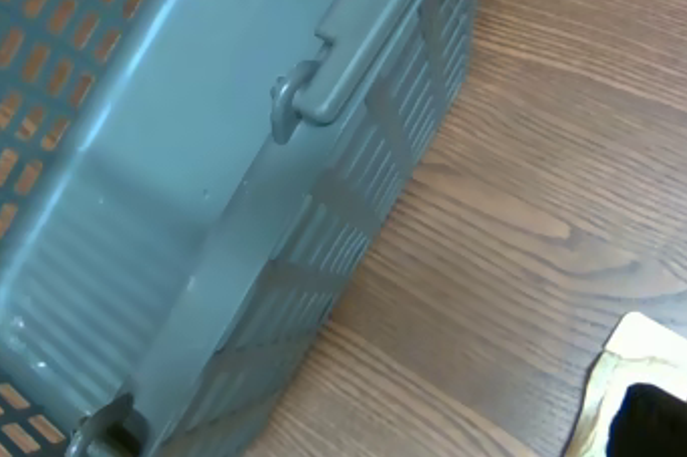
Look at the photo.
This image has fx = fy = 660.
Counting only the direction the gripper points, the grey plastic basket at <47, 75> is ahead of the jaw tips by 35.6 cm.
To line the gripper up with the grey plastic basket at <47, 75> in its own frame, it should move 15.0 cm left and 5.3 cm down.
